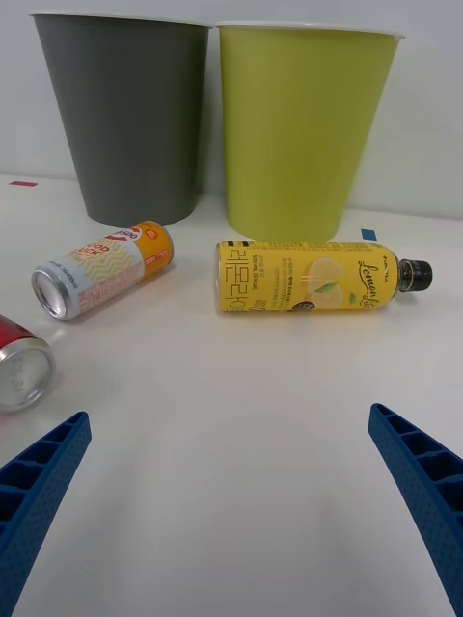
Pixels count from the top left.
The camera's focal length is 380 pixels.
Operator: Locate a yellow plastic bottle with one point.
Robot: (x=309, y=277)
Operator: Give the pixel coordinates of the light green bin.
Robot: (x=299, y=136)
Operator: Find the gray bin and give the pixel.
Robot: (x=124, y=126)
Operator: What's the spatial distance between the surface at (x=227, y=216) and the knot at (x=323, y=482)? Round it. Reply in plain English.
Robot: I don't see the knot anywhere in the frame.
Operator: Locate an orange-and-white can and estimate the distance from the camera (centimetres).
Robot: (x=101, y=269), 33 centimeters
